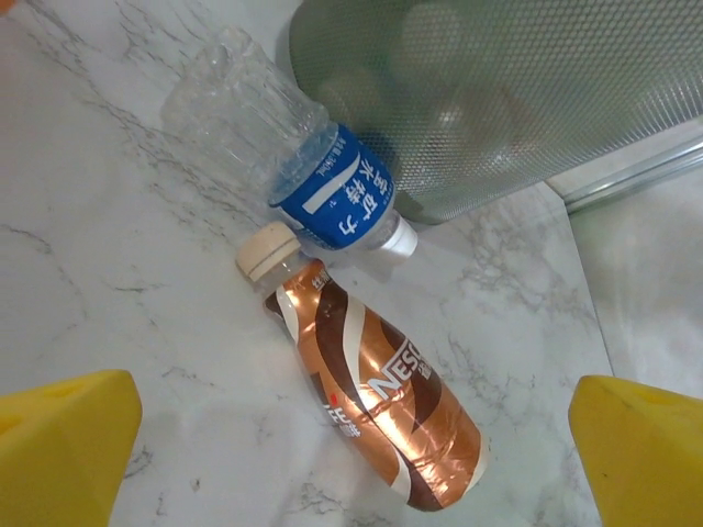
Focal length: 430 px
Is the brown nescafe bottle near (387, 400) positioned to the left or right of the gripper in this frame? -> Right.
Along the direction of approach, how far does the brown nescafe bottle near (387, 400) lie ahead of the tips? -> Roughly 76mm.
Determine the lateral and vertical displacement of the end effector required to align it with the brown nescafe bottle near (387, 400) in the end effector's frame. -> Right 15mm, down 84mm.
